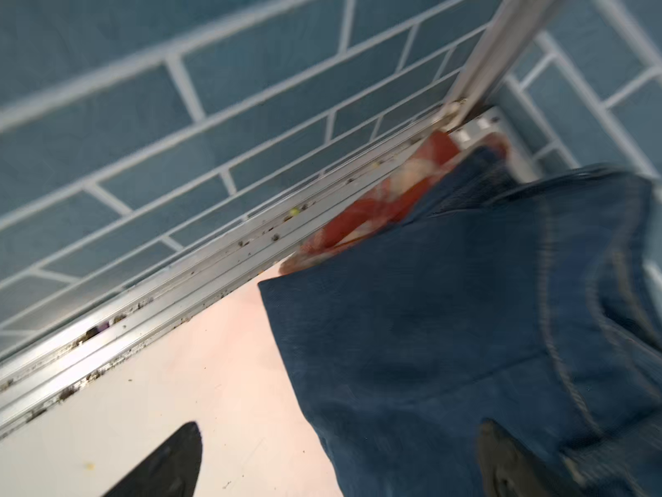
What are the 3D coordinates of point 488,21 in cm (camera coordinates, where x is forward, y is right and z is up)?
(24.1, 13.2, 17.6)

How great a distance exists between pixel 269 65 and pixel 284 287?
0.119 m

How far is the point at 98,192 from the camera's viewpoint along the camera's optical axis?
16.2cm

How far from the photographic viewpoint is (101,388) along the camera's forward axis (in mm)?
196

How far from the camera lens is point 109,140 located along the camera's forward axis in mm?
141

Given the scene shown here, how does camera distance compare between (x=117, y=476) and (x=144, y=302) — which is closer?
(x=117, y=476)

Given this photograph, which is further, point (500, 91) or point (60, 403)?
point (500, 91)

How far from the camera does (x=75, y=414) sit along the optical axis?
19.0 cm

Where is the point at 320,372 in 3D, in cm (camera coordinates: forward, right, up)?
(16.0, -0.6, -6.9)

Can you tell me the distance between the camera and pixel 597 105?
23.8 centimetres

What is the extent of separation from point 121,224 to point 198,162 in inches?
2.65

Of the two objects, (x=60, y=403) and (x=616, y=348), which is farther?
(x=60, y=403)

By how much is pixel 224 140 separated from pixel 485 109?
0.927 ft

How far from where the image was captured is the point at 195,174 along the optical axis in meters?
0.195

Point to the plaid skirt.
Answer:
[363, 215]

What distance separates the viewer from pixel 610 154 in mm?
245

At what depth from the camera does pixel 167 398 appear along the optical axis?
0.198 metres

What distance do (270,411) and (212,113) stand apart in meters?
0.189
